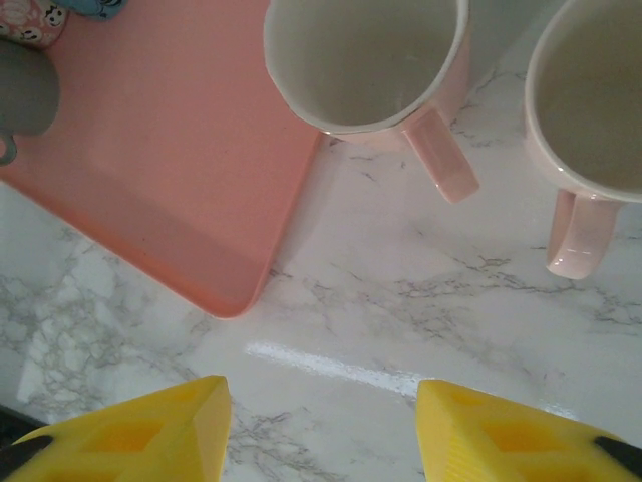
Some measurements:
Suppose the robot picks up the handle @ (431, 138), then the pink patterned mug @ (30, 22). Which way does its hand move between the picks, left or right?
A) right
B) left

B) left

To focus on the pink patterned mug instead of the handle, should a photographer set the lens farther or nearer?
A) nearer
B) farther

B) farther

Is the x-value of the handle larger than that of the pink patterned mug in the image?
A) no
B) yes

B) yes

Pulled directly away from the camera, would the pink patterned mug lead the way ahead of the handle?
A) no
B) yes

B) yes

